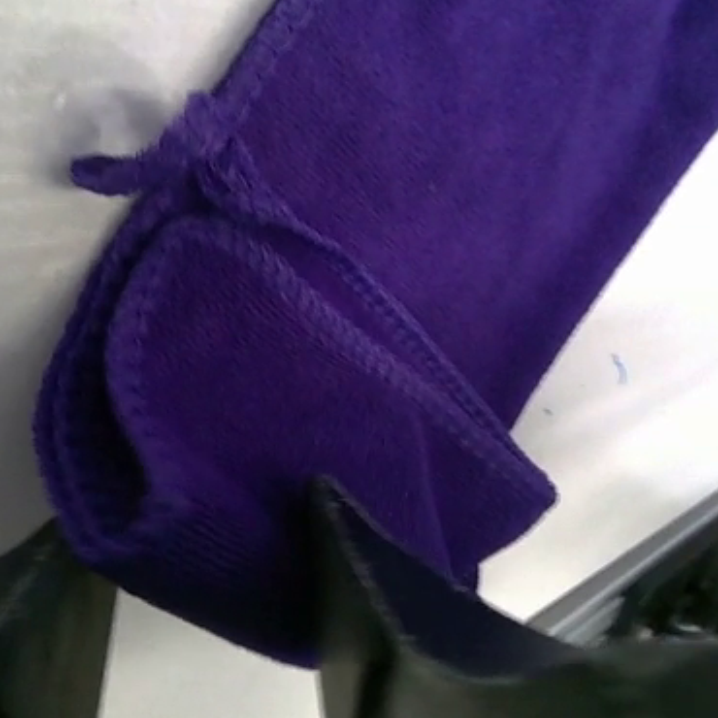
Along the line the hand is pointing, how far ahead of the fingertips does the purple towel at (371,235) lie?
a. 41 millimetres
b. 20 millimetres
a
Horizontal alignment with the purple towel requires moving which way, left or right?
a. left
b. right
b
